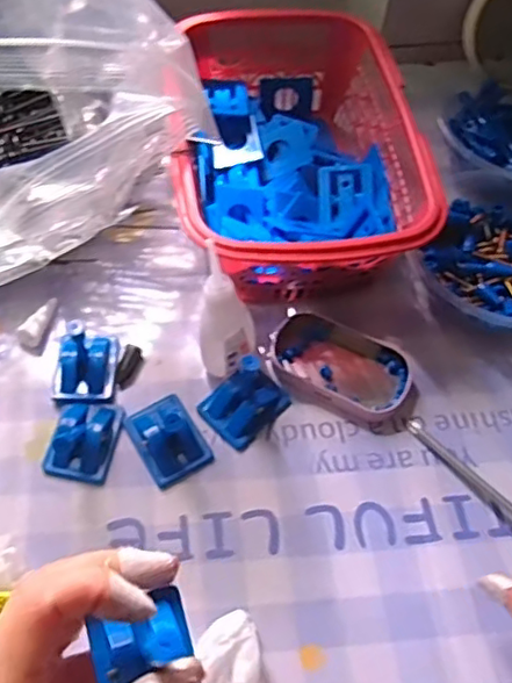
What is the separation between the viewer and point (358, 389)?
0.398 metres

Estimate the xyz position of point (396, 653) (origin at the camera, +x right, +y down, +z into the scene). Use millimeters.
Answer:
(64, 144, 328)

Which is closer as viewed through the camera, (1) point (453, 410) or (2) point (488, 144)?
(1) point (453, 410)

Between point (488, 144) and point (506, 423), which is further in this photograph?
point (488, 144)

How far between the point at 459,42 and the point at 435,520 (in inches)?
15.06

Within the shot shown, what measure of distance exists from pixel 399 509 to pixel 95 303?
214 mm

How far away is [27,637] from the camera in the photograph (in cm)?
20.4

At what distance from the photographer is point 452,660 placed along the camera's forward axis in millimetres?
328

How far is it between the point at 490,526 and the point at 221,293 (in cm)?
18.3

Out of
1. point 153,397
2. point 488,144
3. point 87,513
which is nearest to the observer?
point 87,513

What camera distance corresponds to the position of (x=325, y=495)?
36.5 cm

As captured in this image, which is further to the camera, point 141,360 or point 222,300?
point 141,360

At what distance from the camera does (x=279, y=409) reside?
15.20 inches

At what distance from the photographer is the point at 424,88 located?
1.745ft

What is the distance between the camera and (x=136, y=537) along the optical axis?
1.132ft

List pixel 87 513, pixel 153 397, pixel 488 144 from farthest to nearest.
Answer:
1. pixel 488 144
2. pixel 153 397
3. pixel 87 513

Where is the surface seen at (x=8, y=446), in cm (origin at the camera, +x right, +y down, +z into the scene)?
(-13.5, 5.7, 36.6)

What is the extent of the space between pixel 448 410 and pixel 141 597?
0.756 ft

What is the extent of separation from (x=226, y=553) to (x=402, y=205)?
224mm

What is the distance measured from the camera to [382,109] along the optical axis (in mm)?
441

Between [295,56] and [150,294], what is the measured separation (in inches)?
8.25

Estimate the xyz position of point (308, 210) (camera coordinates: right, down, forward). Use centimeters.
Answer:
(3.4, -8.5, 43.9)

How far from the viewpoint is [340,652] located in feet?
1.071
